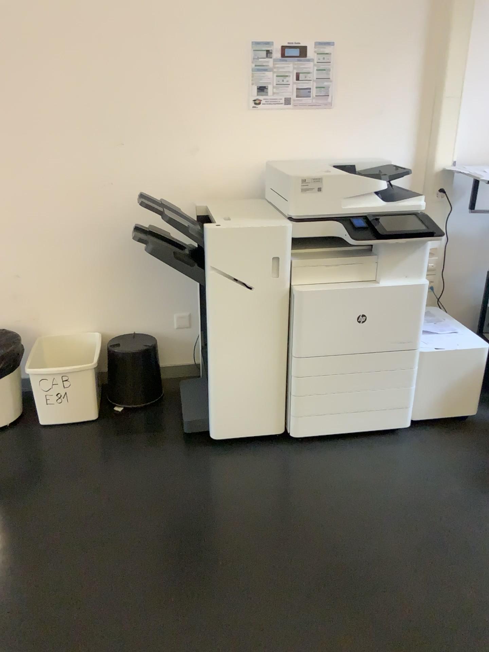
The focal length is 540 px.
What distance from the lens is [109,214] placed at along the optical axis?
269 centimetres

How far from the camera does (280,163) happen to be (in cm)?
240

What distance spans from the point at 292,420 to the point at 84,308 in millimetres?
1241

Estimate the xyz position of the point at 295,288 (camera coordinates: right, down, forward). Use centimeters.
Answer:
(21, -13, 220)

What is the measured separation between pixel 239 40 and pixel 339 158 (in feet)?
2.42

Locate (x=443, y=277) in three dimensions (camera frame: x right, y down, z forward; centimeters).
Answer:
(120, -25, 325)

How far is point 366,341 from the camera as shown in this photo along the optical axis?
7.65 feet

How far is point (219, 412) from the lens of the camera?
7.84 ft

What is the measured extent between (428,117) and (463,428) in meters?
1.58

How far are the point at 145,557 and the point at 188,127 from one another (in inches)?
74.7

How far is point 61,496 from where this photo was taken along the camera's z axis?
2.14m

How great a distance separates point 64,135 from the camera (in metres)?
2.51

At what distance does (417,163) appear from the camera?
113 inches

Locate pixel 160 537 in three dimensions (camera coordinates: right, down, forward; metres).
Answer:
(-0.30, 0.78, 1.94)

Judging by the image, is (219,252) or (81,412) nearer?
(219,252)

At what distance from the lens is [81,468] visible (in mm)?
2305

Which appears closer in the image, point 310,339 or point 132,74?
point 310,339

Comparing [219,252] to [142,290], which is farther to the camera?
[142,290]

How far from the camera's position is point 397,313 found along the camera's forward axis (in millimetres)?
2307

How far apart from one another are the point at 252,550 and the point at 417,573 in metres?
0.55

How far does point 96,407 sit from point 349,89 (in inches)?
80.9

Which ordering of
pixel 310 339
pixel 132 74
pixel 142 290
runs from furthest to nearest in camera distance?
1. pixel 142 290
2. pixel 132 74
3. pixel 310 339

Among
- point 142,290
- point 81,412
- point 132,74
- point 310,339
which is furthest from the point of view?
point 142,290
